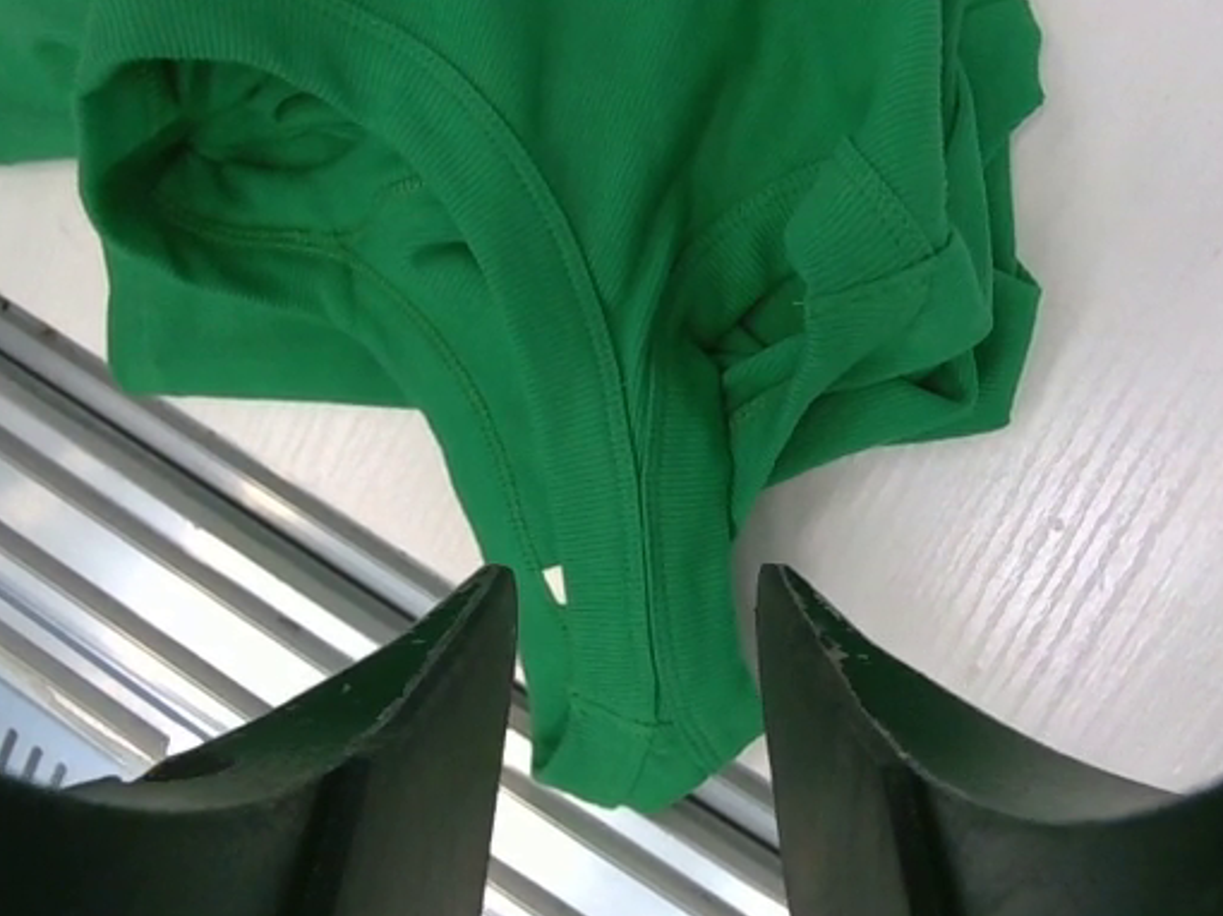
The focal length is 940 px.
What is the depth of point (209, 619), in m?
0.30
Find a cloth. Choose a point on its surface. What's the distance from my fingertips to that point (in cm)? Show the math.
Where the fingertips would meet: pixel (635, 584), depth ≈ 14.9 cm
Cloth: pixel (603, 171), depth ≈ 21.8 cm
Forward = object depth - fingertip depth = 21.8 - 14.9 = 6.9 cm
Right of the fingertips ≈ -0.9 cm
Down from the fingertips ≈ -8.6 cm
Straight-line distance = √(forward² + right² + down²) = √(6.9² + (-0.9)² + (-8.6)²) = 11.1 cm
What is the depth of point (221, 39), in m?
0.20
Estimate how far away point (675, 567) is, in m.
0.23
